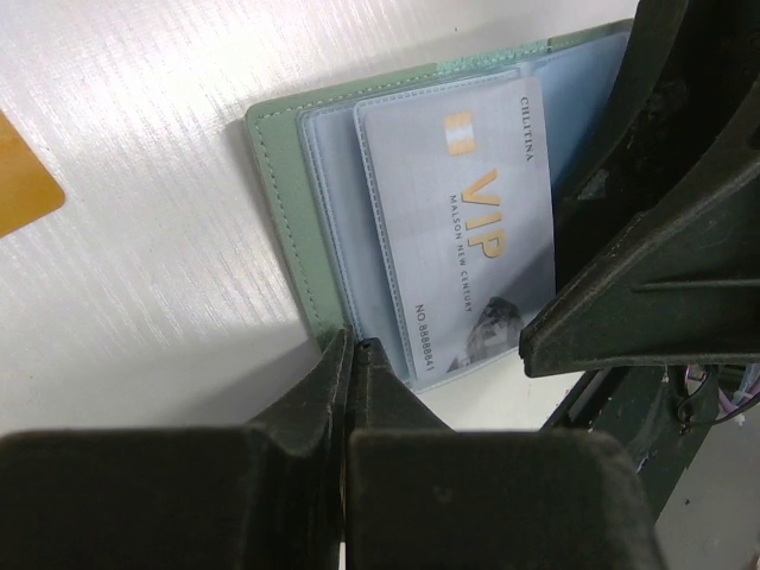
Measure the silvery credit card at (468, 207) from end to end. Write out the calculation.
Physical span: about 8.7 cm
Edge pixels: (444, 86), (499, 353)
Apparent span = sqrt((499 - 444)^2 + (353 - 86)^2) = 273 px
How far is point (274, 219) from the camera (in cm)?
13.2
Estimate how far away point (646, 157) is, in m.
0.149
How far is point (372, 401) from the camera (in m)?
0.091
